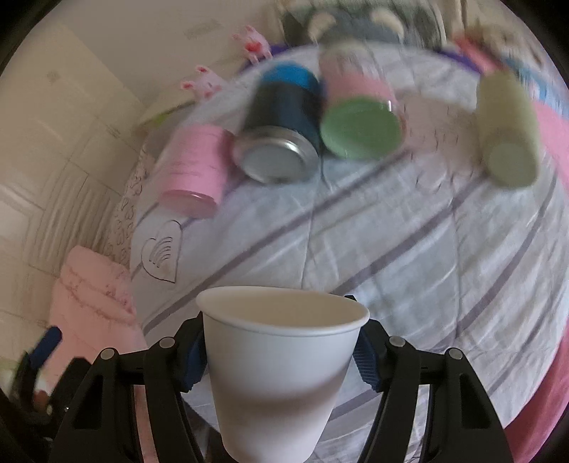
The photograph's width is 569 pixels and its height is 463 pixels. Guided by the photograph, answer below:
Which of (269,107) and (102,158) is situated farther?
(102,158)

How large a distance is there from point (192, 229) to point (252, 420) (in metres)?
0.170

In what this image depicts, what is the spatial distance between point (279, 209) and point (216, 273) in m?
0.072

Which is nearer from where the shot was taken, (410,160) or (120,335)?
(410,160)

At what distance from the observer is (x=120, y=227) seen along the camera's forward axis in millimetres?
1008

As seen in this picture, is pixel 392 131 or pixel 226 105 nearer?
pixel 392 131

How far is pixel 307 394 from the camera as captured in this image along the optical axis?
6.6cm

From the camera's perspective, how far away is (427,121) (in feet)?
0.518

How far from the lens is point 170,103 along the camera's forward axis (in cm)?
101.0

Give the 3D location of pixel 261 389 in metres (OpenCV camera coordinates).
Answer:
(-0.007, 0.050, 0.064)

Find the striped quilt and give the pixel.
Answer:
(409, 249)

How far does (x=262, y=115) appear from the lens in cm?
14.2

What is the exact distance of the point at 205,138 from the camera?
0.170 m

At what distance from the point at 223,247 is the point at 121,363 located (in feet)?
0.416

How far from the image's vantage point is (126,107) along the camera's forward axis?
1203mm

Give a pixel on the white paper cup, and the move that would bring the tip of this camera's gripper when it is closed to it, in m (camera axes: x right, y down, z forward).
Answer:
[281, 363], offset (-0.001, 0.001, -0.068)

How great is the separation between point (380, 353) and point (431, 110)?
0.788 ft

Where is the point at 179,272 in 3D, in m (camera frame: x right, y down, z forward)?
(-0.091, 0.026, 0.183)

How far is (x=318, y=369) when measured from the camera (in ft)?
0.213
